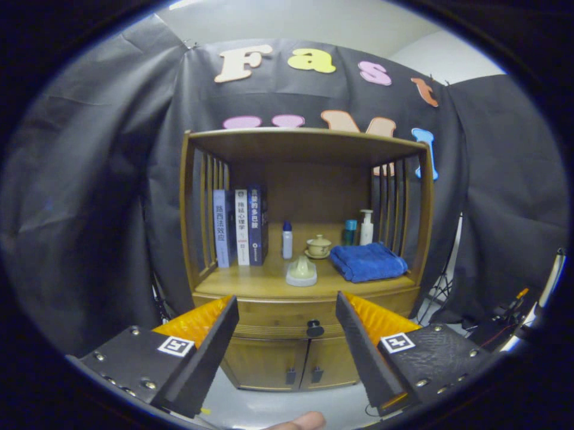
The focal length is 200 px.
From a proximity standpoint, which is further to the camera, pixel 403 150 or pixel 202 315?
pixel 403 150

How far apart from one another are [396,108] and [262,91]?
2.074 feet

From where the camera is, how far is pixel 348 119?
2.296ft

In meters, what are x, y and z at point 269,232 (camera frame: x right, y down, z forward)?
(-0.064, 0.070, 0.705)

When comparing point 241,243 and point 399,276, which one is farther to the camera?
point 241,243

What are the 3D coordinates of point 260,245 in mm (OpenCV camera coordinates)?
(-76, 100, 546)

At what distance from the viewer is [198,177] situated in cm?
64.1

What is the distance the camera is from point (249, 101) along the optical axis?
2.192 feet

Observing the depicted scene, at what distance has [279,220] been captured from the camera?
708mm

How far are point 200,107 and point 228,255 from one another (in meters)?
0.696

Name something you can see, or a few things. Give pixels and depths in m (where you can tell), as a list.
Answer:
- person (300, 421)
- folded blue towel (369, 263): 0.432 m
- lidded cup (319, 245): 0.607 m
- countertop (236, 283): 0.418 m
- wooden cabinet (284, 358): 0.383 m

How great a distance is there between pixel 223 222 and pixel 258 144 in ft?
0.833

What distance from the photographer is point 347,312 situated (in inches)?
4.46

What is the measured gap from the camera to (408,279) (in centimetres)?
40.2

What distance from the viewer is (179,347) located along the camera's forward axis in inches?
2.29

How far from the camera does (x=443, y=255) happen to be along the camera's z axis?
810 mm

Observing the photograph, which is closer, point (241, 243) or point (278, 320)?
point (278, 320)

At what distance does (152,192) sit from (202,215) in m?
0.348
